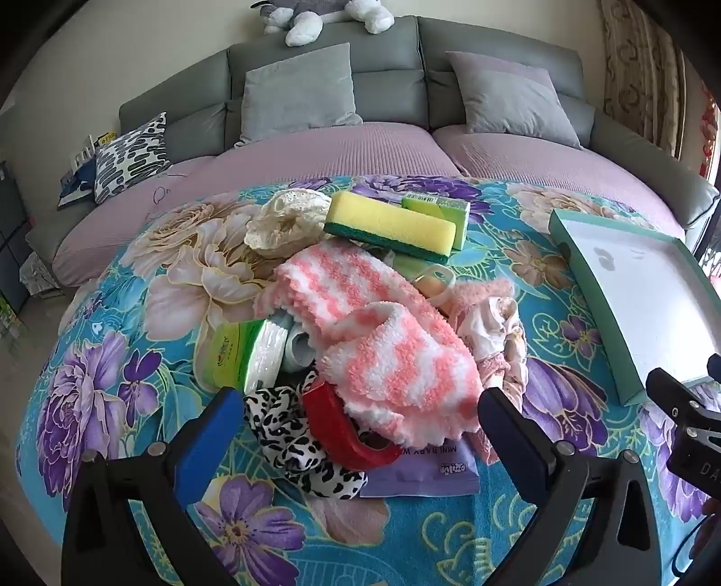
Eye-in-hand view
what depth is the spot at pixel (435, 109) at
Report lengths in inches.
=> Approximately 30.1 in
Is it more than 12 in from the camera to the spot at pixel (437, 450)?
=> No
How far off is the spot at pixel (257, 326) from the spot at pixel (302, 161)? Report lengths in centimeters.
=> Approximately 46.2 cm
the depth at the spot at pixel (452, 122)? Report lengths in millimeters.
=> Approximately 769 mm
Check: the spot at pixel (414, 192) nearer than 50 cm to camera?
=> Yes
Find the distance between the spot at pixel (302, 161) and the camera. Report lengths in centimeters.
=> Approximately 49.3 cm
